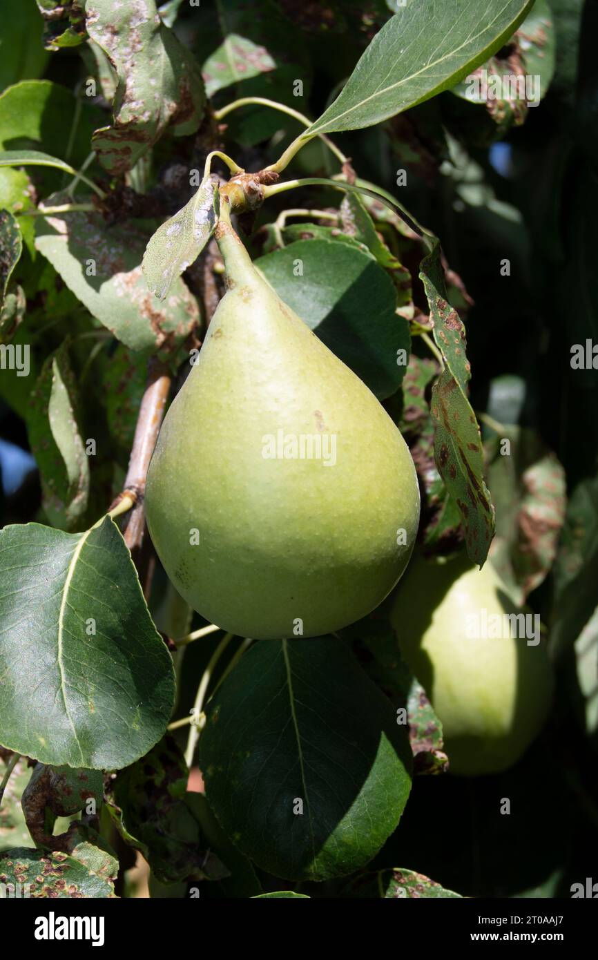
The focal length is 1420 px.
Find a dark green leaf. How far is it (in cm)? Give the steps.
Position in the image: (303, 758)
Edge pixels: (277, 641), (330, 876)
Span in the image = √((330 - 277)² + (876 - 641)²) = 241 px
Physical span ≈ 6.7 cm
Distance = focal length × physical span / span in the image = 1420 × 6.7 / 241 = 39.5 cm
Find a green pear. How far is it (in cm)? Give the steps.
Position in the image: (278, 473)
Edge pixels: (224, 220), (307, 635)
Span in the image = √((307 - 224)² + (635 - 220)²) = 423 px
Physical span ≈ 10.4 cm
Distance = focal length × physical span / span in the image = 1420 × 10.4 / 423 = 34.9 cm
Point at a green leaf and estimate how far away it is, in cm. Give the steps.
Position in the image: (457, 416)
Edge pixels: (433, 244), (480, 563)
Span in the image = √((480 - 433)² + (563 - 244)²) = 322 px
Physical span ≈ 8.2 cm
Distance = focal length × physical span / span in the image = 1420 × 8.2 / 322 = 36.2 cm
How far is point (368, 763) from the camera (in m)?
0.391
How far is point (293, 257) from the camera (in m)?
0.411
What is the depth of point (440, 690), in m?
0.482
